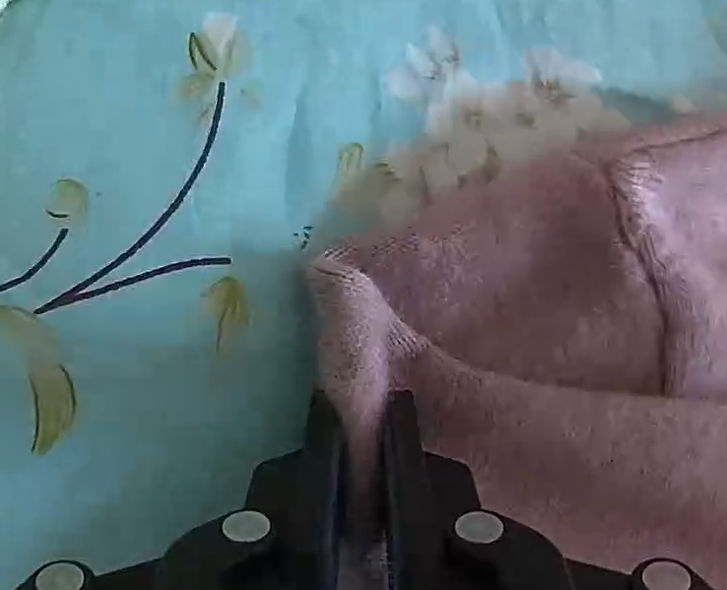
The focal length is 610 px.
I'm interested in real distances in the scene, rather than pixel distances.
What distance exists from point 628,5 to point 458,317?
11.4 centimetres

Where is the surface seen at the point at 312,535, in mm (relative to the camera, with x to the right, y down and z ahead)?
(-7, 33, 79)

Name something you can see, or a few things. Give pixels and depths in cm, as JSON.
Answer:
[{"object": "light blue floral bedsheet", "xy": [56, 144], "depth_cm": 12.2}]

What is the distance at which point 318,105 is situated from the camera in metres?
0.134

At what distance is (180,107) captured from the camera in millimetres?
128

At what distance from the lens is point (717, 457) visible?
0.124 m

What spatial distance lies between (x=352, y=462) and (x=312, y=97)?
0.082 meters

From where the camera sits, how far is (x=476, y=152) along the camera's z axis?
138 millimetres

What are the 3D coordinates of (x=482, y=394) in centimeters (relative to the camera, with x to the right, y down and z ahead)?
(2.4, 2.1, 12.3)

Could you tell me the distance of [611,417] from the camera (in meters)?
0.124

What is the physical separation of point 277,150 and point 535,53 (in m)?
0.074

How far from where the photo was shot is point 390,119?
13.6 centimetres

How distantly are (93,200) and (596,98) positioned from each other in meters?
0.127

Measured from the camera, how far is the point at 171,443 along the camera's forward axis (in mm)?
114

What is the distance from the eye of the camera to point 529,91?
0.144 metres
